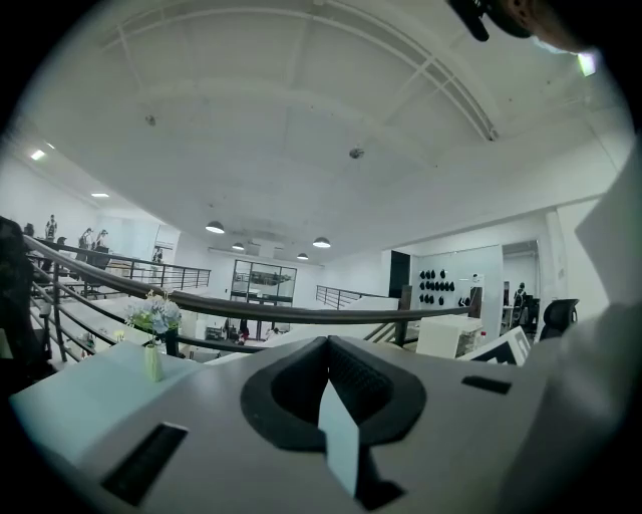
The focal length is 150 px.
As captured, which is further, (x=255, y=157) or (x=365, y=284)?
(x=365, y=284)

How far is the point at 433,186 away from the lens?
7.021ft

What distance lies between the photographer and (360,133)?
1.89 metres

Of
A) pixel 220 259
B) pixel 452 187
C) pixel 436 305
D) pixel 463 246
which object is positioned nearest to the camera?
pixel 452 187

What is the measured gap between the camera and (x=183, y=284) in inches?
156.89

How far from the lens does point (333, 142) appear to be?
6.961 ft

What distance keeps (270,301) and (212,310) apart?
629.4 cm

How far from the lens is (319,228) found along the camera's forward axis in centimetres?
513.9

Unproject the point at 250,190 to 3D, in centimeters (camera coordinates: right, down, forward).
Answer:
(-180.6, -170.8, 336.6)

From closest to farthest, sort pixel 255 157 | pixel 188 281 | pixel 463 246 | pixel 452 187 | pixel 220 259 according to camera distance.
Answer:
pixel 452 187, pixel 255 157, pixel 463 246, pixel 188 281, pixel 220 259

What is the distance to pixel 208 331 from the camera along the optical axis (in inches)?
200.35

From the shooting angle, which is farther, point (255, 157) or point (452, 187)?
point (255, 157)

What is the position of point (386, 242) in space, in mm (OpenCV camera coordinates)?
(1398, -361, 3172)

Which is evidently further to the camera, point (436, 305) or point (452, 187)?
point (436, 305)

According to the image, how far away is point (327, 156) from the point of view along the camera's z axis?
2.43m

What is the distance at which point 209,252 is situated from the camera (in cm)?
569.3

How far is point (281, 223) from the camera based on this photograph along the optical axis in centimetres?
497.8

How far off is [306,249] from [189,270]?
183.06 inches

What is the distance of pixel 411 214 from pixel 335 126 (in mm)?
2022

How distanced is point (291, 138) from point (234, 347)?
9.325 ft

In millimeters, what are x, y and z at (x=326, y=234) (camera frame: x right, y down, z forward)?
(128, -896, 5485)

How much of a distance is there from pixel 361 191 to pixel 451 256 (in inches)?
111.78

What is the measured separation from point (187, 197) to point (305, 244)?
4688 millimetres
